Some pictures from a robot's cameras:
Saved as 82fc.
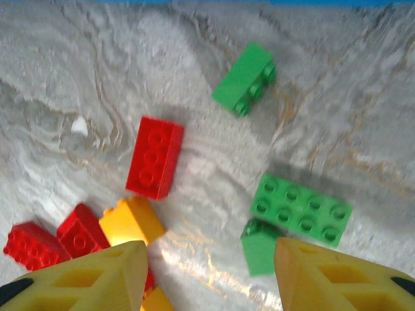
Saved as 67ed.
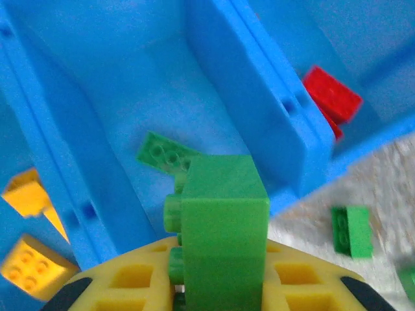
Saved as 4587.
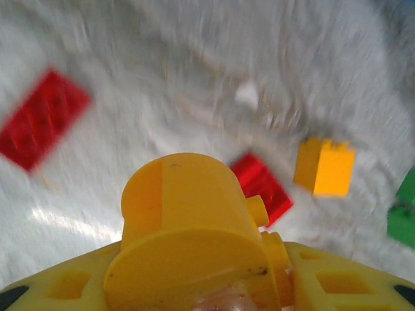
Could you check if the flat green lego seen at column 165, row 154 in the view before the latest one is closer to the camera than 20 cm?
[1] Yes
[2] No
[2] No
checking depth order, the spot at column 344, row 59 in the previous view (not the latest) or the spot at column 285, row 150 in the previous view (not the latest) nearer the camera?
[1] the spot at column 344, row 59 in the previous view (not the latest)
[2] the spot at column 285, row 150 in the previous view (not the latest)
[2] the spot at column 285, row 150 in the previous view (not the latest)
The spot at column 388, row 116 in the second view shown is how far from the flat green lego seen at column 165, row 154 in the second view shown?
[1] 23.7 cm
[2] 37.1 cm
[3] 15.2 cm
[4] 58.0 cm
[1] 23.7 cm
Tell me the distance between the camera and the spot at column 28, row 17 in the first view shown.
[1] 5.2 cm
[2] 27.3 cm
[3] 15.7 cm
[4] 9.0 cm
[2] 27.3 cm
